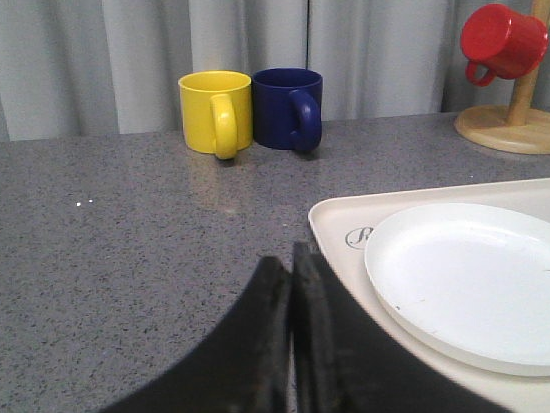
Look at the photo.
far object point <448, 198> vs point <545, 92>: point <545, 92>
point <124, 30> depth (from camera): 0.601 m
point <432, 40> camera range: 0.647 m
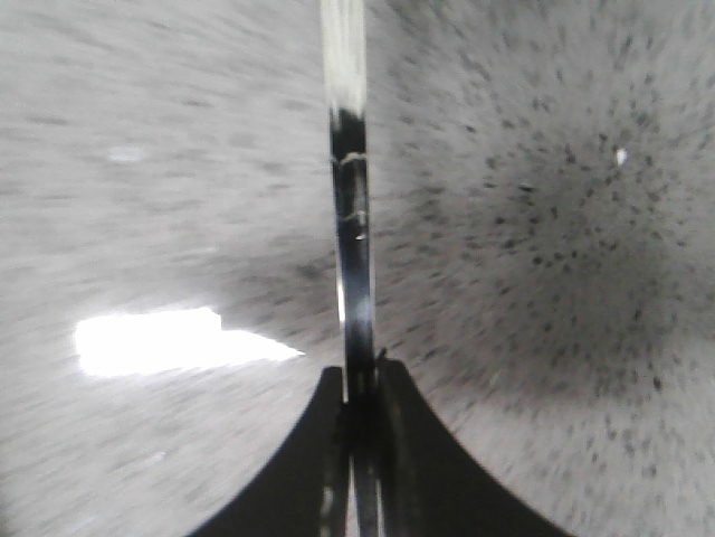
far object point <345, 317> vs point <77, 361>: point <77, 361>
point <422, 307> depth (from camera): 0.150 m
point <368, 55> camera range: 0.139 m
